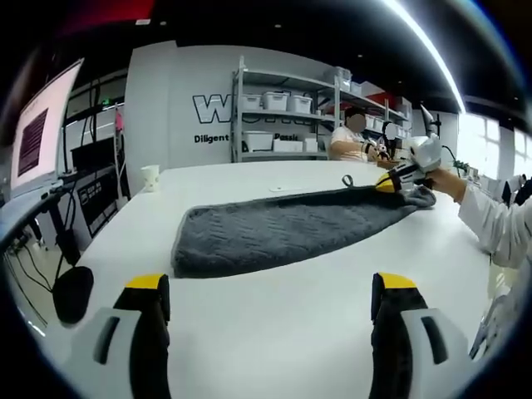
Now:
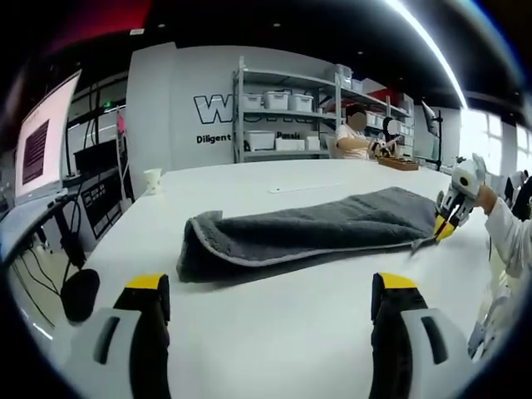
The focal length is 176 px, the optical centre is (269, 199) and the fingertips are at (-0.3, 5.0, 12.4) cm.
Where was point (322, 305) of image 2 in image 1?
[321, 302]
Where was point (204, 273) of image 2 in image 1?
[200, 268]
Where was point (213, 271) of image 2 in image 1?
[209, 266]
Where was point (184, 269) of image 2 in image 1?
[179, 265]
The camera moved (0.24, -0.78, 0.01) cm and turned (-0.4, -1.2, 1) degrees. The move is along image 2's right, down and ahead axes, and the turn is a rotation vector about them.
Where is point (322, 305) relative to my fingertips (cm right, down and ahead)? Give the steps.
Same point in image 1: (321, 302)
Lens distortion: too large to triangulate
Depth ≈ 16.2 cm
Right of the camera ≈ 5.8 cm
Down from the camera ≈ 11.7 cm
Offset = (right, down, depth) - fingertips = (5.8, 11.7, 16.2) - (-0.3, 5.0, 12.4) = (6.1, 6.7, 3.8) cm
Would the fingertips close on that exact spot? no
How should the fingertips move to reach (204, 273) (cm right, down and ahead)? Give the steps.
Same point in image 1: (200, 268)
Lens distortion: too large to triangulate
Depth ≈ 20.4 cm
Right of the camera ≈ -8.6 cm
Down from the camera ≈ 9.7 cm
Offset = (right, down, depth) - fingertips = (-8.6, 9.7, 20.4) - (-0.3, 5.0, 12.4) = (-8.3, 4.7, 8.0) cm
Would the fingertips close on that exact spot? no
